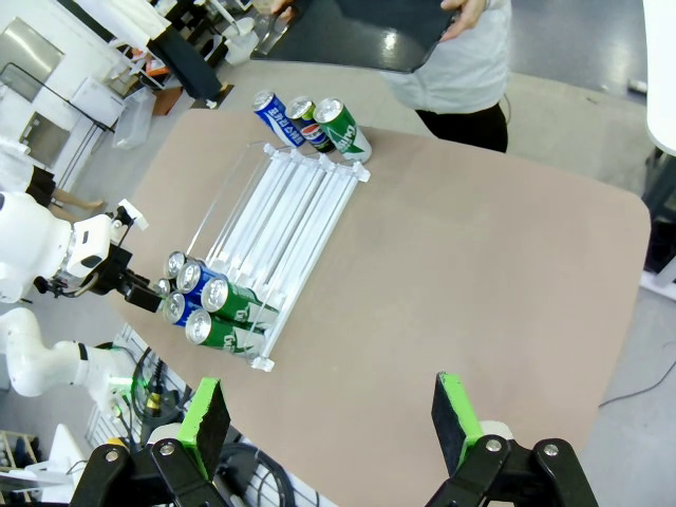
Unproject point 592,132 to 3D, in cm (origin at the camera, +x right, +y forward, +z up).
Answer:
(109.9, 134.7, 56.9)

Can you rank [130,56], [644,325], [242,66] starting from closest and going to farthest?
1. [644,325]
2. [242,66]
3. [130,56]

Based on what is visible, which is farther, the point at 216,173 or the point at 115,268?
the point at 216,173

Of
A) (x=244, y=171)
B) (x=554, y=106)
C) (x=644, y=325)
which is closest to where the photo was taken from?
(x=244, y=171)

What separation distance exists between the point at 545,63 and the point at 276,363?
6.120 ft

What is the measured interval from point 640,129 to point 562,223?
136.7cm

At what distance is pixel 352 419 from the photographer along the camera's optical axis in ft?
1.740

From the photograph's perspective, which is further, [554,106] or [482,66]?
[554,106]

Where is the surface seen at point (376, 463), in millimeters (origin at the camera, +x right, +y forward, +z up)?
(53, 492, -281)

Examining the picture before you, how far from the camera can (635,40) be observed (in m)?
1.337

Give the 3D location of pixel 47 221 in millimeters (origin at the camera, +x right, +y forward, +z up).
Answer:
(-401, 419, 58)

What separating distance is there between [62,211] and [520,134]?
3.305 meters

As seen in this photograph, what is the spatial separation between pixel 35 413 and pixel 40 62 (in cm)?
349.5

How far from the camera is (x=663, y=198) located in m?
0.995

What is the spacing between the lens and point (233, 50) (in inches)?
99.83

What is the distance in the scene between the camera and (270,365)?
2.015ft

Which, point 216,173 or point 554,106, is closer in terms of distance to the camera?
point 216,173

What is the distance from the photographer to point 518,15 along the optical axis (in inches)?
67.13

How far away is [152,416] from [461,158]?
929 millimetres

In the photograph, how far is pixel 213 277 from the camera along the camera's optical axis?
589mm

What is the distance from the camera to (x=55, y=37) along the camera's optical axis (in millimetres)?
2682

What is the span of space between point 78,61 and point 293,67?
272.5 centimetres

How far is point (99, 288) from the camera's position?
49.7 cm
